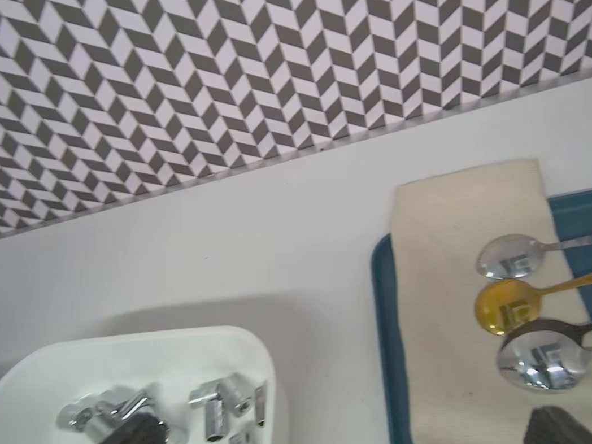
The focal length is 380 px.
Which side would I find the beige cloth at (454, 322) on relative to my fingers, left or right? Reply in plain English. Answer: With the gripper as reference, the beige cloth at (454, 322) sits to the right.
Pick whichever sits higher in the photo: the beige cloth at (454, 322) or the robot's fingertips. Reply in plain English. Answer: The beige cloth at (454, 322) is higher in the photo.
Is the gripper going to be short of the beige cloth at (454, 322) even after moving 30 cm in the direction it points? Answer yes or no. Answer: no
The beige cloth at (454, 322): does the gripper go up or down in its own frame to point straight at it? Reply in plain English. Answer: In the gripper's own frame, the vertical direction toward the beige cloth at (454, 322) is down.
